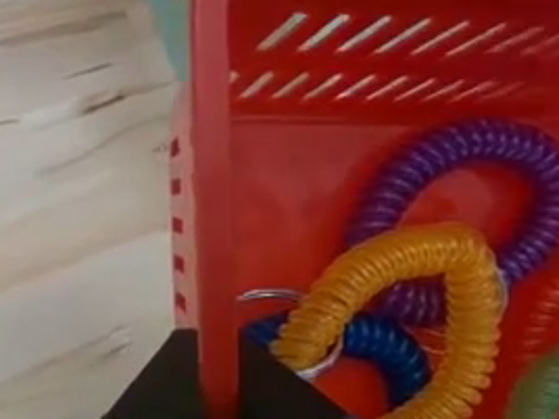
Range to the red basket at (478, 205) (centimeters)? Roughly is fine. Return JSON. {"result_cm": 17}
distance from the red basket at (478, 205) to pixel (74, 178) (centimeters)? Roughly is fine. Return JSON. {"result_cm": 26}
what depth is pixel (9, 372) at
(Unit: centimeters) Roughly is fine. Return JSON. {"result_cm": 34}
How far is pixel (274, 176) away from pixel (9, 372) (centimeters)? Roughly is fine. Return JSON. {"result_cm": 25}
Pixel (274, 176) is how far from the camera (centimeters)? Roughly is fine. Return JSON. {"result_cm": 15}
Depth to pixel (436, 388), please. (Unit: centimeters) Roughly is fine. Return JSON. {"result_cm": 14}
